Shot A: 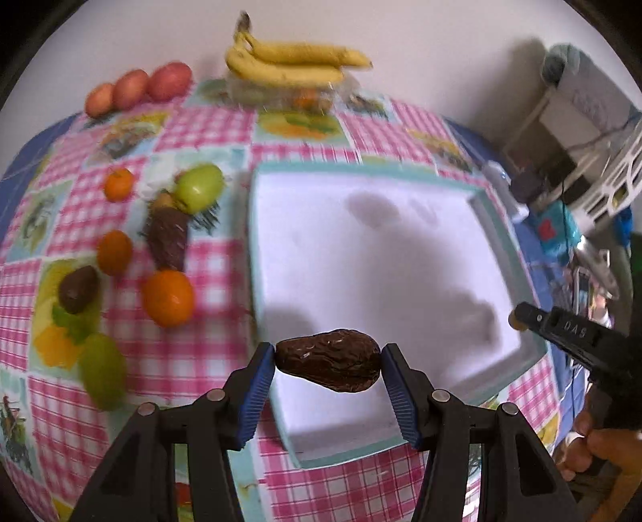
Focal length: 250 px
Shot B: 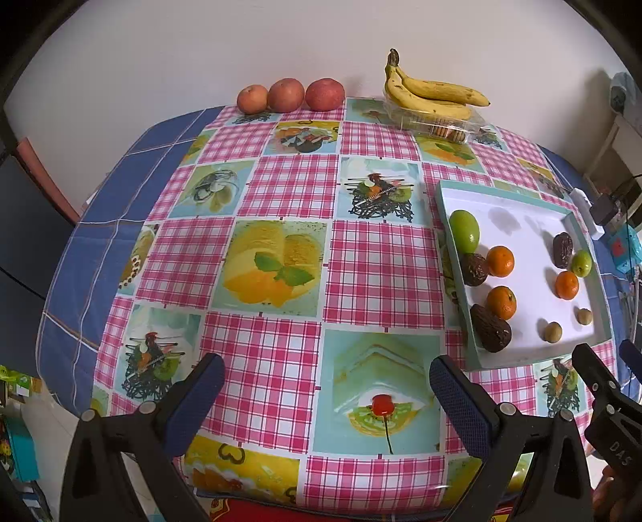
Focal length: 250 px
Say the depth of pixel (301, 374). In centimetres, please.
20.8 cm.
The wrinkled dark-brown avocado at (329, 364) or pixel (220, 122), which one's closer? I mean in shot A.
The wrinkled dark-brown avocado at (329, 364).
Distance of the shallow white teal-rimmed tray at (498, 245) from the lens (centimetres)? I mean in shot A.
25.7 cm.
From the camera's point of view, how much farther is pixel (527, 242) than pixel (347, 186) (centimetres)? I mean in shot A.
7.2 cm.
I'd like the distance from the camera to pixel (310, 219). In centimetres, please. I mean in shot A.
21.0 cm.
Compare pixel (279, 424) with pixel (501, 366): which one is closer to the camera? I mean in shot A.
Pixel (279, 424).
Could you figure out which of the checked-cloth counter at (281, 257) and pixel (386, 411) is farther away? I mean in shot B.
The checked-cloth counter at (281, 257).
